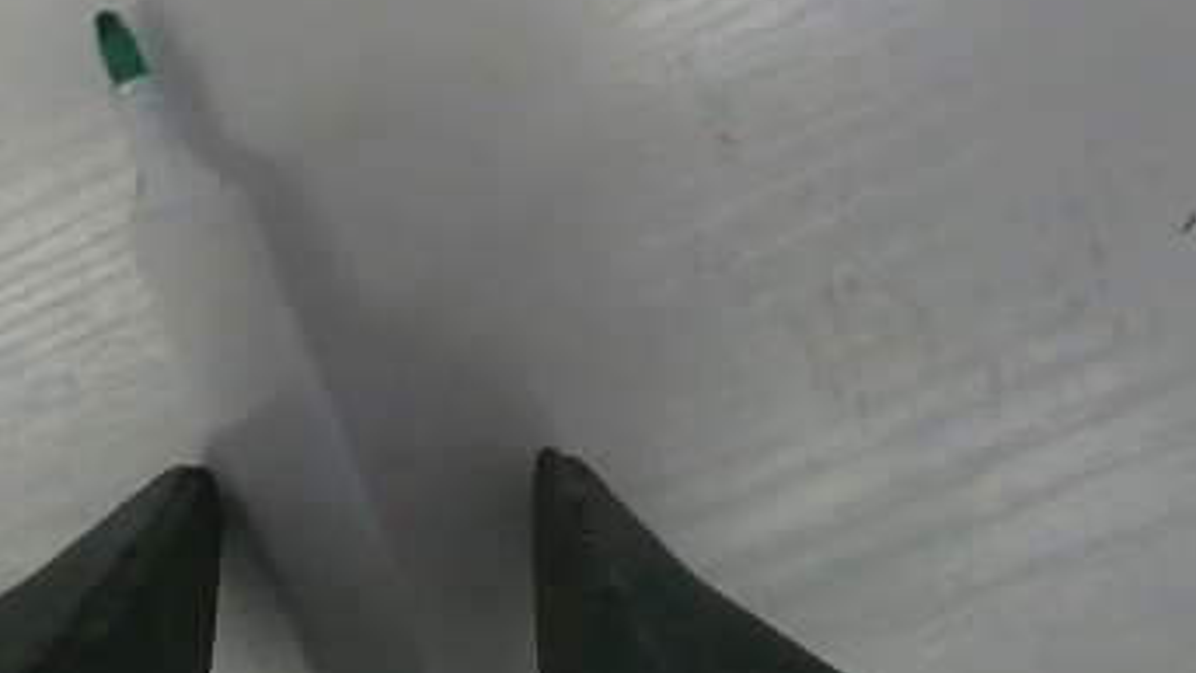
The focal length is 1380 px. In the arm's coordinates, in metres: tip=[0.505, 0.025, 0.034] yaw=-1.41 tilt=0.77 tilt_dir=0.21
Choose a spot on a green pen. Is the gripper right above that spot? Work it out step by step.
Green pen: pixel (322, 556)
Where the gripper would land: (375, 488)
Gap right in the image ≈ -0.006 m
Gap up in the image ≈ -0.007 m
Image right, in the arm's axes = (cos(yaw), sin(yaw)) = (cos(-1.41), sin(-1.41)) = (0.160, -0.987)
Image up, in the arm's axes = (-sin(yaw), cos(yaw)) = (0.987, 0.160)
Move = gap right · image right + gap up · image up = -0.006 · (0.160, -0.987) + (-0.007) · (0.987, 0.160) = (-0.008, 0.005) m
Goal = tip + move = (0.505, 0.025) + (-0.008, 0.005) = (0.497, 0.030) m
Length of the move = √((-0.008)² + 0.005²) = 0.009 m
Lined up (within 0.02 m)? 0.009 < 0.02, so yes
